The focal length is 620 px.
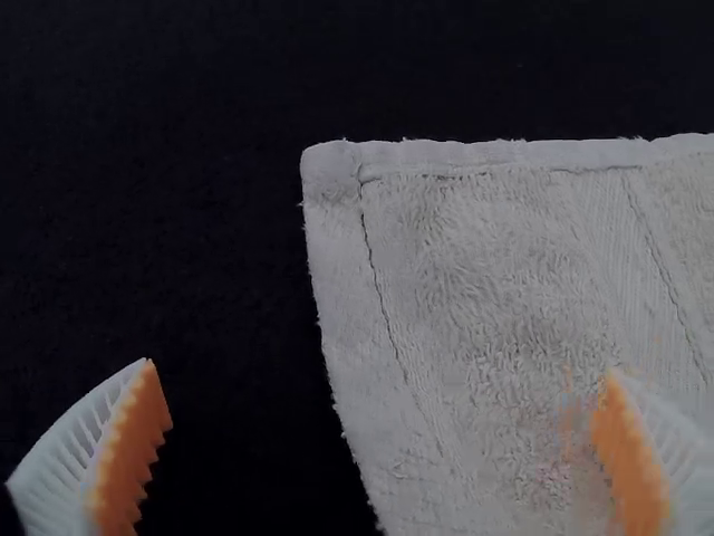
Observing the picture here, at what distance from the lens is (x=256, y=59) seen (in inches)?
6.73

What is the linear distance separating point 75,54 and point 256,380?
0.445 feet

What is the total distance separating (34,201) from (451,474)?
4.97 inches

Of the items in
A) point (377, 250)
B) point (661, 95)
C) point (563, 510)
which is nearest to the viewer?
point (563, 510)

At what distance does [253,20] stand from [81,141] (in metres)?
0.069

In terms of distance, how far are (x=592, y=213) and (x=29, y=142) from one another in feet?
0.533

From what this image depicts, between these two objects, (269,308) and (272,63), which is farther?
(272,63)

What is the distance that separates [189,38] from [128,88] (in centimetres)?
2.8

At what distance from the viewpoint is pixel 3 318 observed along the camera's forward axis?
0.123 meters

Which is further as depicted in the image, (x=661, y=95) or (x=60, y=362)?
(x=661, y=95)

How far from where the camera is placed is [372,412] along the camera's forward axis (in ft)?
0.399

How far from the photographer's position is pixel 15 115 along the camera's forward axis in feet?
0.513

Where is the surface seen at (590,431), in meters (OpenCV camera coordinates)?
(0.042, 0.031, 0.116)

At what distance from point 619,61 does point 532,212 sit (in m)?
0.082

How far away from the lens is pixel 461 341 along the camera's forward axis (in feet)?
0.429

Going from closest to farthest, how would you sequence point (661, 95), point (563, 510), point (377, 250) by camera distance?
point (563, 510)
point (377, 250)
point (661, 95)

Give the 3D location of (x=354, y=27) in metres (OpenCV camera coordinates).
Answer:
(-0.010, -0.080, 0.181)

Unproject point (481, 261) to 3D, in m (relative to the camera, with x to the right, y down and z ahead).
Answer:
(0.022, -0.004, 0.138)

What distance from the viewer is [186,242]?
138mm

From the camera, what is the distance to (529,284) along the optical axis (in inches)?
5.38

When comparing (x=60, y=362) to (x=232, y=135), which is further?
(x=232, y=135)

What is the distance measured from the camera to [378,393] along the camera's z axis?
12.4cm

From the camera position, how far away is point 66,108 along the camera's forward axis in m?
0.159
